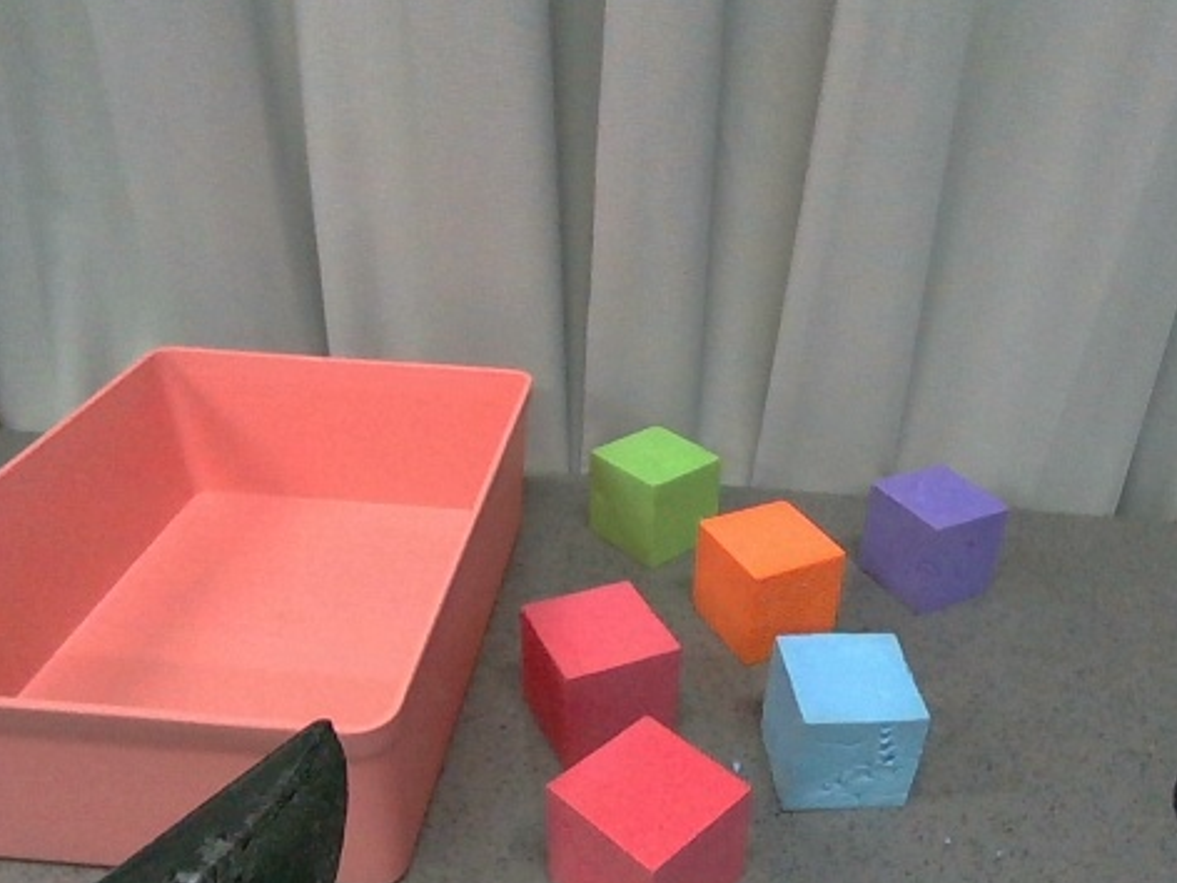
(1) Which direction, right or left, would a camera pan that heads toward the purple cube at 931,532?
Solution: right
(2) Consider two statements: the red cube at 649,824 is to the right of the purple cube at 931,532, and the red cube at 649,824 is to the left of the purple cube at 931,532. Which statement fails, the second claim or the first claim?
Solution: the first claim
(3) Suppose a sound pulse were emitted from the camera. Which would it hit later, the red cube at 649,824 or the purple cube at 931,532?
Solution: the purple cube
